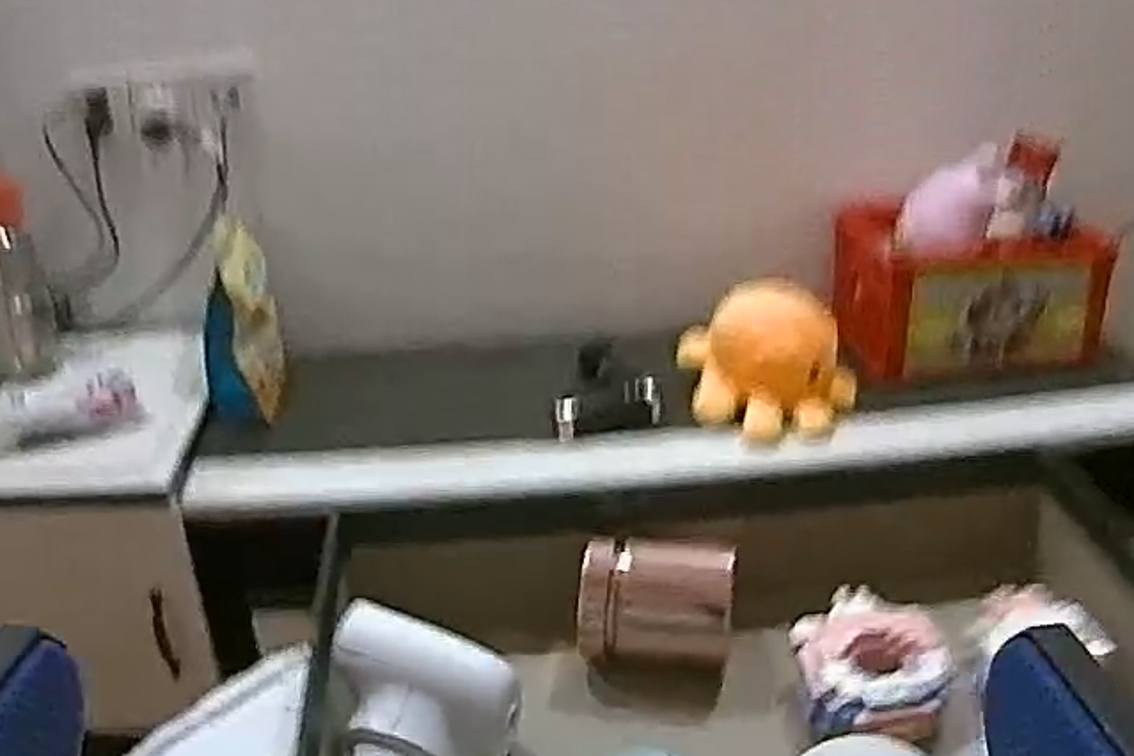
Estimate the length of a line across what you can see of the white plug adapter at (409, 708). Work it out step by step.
Physical size ≈ 5.1 cm
Endpoints: (349, 717), (518, 694)
Apparent size = sqrt((518 - 349)^2 + (717 - 694)^2) = 171 px
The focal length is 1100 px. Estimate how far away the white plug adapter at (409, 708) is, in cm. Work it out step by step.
Depth = focal length * physical size / apparent size = 1100 * 5.1 / 171 = 32.8 cm
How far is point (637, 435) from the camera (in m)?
1.16
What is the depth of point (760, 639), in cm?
38.5
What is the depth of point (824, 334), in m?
1.16
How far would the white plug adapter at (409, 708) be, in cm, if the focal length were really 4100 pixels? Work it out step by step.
Depth = focal length * physical size / apparent size = 4100 * 5.1 / 171 = 122.3 cm
